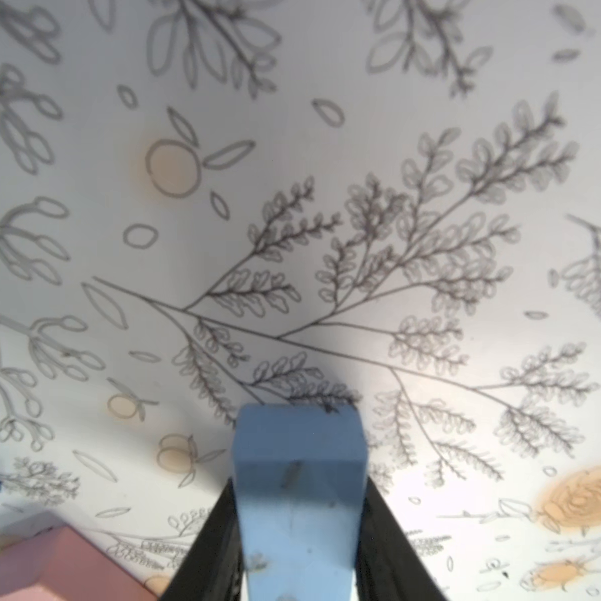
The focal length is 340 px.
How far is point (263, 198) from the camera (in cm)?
6.1
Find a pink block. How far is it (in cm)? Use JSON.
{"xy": [50, 568], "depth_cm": 9.3}
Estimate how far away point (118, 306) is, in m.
0.070
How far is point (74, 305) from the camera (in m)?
0.070
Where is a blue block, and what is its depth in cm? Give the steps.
Pixel: (297, 447)
Edge pixels: (236, 503), (363, 503)
Span in pixels = 363 - 236 = 127 px
Real span ≈ 2.8 cm
Distance = focal length · real span / span in pixels = 340 · 2.8 / 127 = 7.5 cm
